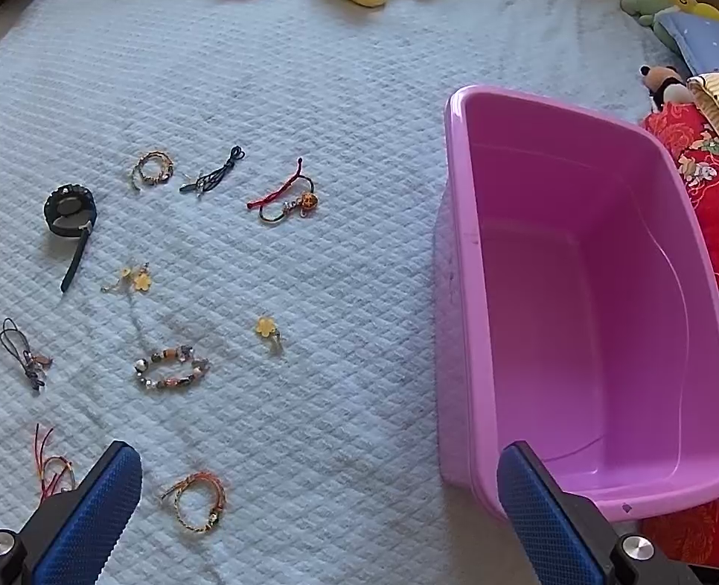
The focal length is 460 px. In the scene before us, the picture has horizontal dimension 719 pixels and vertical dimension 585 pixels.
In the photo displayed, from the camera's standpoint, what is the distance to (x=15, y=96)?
0.578 metres

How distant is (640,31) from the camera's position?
814 mm

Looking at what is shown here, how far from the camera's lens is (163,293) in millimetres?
465

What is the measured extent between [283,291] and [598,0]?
104.8 centimetres

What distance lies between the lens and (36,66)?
0.610 metres

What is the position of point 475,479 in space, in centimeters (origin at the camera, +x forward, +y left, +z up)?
(24.6, -6.9, -10.7)

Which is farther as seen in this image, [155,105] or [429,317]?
[155,105]

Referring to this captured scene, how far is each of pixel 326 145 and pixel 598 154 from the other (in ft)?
1.077

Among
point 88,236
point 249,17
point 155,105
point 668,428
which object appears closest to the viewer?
point 668,428

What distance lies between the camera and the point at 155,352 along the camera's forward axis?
0.439 metres

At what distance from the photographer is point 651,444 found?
14.43 inches

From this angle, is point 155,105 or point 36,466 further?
point 155,105

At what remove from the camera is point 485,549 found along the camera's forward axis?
389 millimetres

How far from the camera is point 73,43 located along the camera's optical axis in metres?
0.636

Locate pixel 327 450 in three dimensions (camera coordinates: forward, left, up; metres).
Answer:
(0.418, 0.029, -0.150)

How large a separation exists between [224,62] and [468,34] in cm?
41.5

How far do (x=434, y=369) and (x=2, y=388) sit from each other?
0.493m
